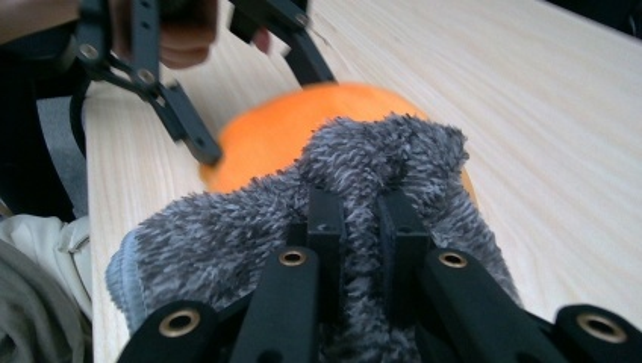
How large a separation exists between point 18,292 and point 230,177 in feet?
0.779

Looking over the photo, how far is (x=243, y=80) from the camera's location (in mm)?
338

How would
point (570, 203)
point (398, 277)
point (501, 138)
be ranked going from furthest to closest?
point (501, 138)
point (570, 203)
point (398, 277)

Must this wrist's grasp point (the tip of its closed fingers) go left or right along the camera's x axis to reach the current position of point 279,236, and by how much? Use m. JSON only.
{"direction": "left", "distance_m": 0.019}

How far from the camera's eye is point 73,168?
1.150 metres

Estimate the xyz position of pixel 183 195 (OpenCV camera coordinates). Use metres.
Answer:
(-0.099, 0.011, 0.239)

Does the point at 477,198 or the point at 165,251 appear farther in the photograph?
the point at 477,198

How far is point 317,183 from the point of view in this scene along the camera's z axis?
3.44 inches

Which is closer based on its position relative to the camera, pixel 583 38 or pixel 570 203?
pixel 570 203

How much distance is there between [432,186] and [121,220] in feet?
0.713

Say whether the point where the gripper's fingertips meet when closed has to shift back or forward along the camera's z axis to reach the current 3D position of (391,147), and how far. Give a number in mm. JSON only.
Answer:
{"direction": "back", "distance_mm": 29}

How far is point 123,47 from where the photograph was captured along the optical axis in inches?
5.76

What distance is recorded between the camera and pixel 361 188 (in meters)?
0.082

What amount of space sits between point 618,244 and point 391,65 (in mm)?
250

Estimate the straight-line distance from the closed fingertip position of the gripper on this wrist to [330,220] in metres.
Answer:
0.039

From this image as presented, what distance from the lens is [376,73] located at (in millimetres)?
346

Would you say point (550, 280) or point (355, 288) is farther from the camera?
point (550, 280)

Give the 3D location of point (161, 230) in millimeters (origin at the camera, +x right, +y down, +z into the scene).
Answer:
(-39, 12, 80)

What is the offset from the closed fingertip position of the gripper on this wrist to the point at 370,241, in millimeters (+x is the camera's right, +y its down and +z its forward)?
(3, 8, -32)

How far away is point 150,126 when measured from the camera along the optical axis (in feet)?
0.951

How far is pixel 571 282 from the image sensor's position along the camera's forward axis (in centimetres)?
19.5

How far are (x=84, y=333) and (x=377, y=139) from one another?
0.983 feet

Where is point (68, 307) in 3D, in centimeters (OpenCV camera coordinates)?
(-20.1, 10.1, 26.1)

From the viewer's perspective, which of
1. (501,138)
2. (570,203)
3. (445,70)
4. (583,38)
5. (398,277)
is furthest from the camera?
(583,38)

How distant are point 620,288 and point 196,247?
23.9 cm

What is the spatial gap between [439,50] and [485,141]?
156 millimetres

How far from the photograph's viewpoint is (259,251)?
0.274ft
